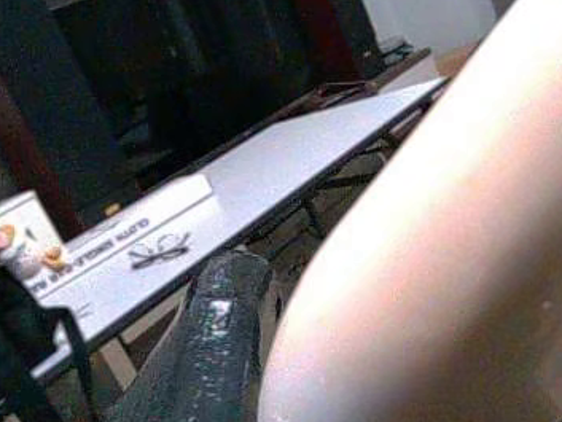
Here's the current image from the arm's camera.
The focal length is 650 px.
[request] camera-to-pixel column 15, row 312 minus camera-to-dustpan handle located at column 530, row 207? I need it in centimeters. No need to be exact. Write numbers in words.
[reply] Eighty-one centimetres
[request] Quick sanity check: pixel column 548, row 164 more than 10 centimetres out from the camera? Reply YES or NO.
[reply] NO
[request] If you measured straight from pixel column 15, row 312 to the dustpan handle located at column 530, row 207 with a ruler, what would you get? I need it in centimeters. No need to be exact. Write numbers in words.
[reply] Ninety-one centimetres
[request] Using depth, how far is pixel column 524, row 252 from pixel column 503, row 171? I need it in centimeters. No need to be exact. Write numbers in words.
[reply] One centimetre
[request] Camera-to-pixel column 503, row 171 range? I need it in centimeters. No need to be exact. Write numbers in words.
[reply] Seven centimetres
